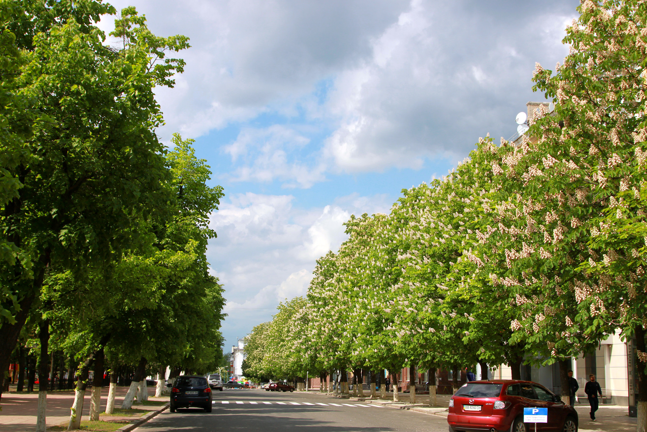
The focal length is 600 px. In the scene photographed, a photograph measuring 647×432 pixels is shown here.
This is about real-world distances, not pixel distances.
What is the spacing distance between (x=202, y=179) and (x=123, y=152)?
15.7 meters

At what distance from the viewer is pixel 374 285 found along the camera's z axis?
1411 inches

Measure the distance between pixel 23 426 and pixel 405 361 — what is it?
1938cm

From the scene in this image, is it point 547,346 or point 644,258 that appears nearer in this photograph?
point 644,258

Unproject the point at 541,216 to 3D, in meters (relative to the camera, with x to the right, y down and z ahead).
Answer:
(5.48, 0.02, 14.95)

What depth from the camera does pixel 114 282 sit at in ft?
50.1

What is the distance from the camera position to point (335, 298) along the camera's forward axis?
45594mm

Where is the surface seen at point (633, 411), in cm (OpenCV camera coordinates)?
(1244, 785, 2394)

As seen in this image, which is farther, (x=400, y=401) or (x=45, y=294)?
(x=400, y=401)

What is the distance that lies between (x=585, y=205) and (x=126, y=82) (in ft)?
35.1

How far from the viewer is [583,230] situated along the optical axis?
13.3 metres

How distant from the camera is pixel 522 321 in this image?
1525 centimetres

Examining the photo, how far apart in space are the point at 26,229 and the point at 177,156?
1669cm

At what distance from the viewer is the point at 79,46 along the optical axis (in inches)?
460

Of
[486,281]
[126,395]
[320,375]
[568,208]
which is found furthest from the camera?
[320,375]

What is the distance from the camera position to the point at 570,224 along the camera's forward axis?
14055 mm

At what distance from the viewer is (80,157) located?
11641 millimetres

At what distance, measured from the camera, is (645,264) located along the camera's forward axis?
1194 centimetres

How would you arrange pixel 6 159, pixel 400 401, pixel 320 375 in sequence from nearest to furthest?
pixel 6 159 < pixel 400 401 < pixel 320 375

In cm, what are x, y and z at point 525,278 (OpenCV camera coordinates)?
(525, 163, 1547)

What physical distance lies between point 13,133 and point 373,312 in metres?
27.4

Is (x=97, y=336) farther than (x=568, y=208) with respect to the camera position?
Yes

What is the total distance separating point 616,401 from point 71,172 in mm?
31904
